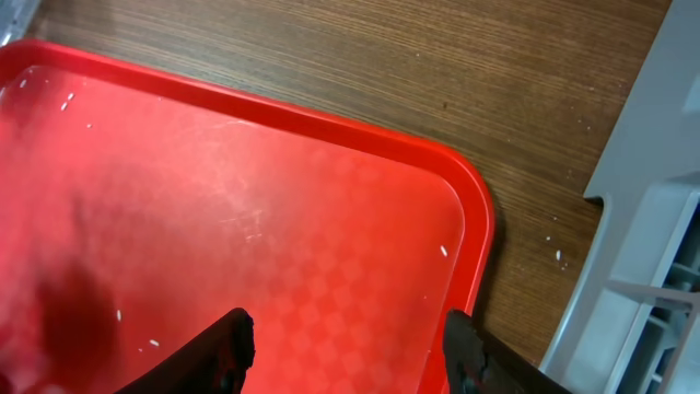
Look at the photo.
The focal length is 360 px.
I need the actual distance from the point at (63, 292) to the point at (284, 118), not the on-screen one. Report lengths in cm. My estimate is 20.4 cm.
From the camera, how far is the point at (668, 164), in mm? That's 152 mm.
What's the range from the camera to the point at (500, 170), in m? Approximately 0.224 m.
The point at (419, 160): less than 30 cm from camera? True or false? True
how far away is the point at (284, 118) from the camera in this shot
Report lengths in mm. Depth: 241 mm.
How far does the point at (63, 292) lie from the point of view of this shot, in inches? About 10.0 in from the camera.
